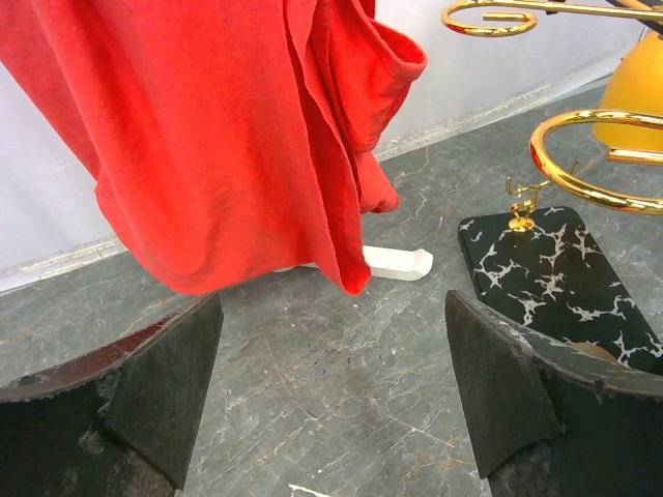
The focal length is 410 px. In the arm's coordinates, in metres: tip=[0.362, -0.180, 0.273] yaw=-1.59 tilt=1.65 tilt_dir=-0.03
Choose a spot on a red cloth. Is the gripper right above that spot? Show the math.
Red cloth: at (224, 123)
Where the gripper would land: (375, 484)
Offset right in the picture: about -0.078 m
Offset up in the picture: about 0.173 m
Picture right, in the arm's axes = (cos(yaw), sin(yaw)) = (cos(-1.59), sin(-1.59)) = (-0.019, -1.000)
Picture up, in the arm's axes = (-sin(yaw), cos(yaw)) = (1.000, -0.019)
Move = offset right * picture right + offset up * picture up = -0.078 * (-0.019, -1.000) + 0.173 * (1.000, -0.019) = (0.174, 0.075) m
New position = tip + move = (0.362, -0.180) + (0.174, 0.075) = (0.536, -0.105) m
Distance to move = sqrt(0.174^2 + 0.075^2) = 0.189 m
Lined up (within 0.02 m)? 0.189 >= 0.02, so no
